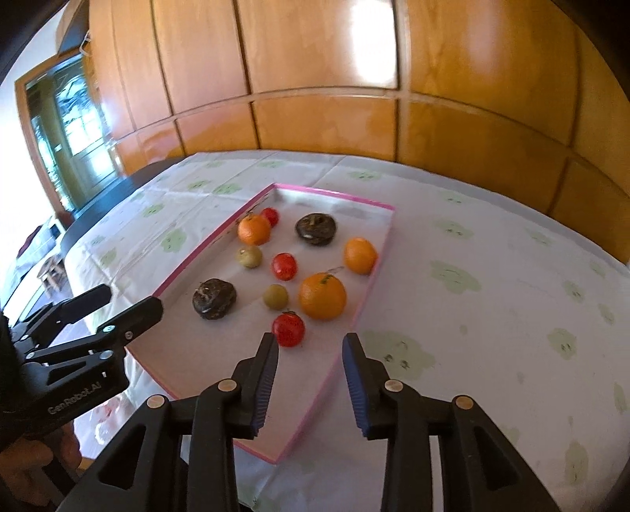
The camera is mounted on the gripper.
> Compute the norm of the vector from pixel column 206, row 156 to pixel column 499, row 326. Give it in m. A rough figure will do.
0.79 meters.
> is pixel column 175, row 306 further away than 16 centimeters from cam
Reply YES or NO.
YES.
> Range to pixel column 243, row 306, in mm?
234 millimeters.
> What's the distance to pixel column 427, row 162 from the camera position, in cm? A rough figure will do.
44 centimeters.
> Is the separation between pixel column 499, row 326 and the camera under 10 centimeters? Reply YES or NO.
NO.
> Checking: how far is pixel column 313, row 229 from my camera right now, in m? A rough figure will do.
0.27 meters.
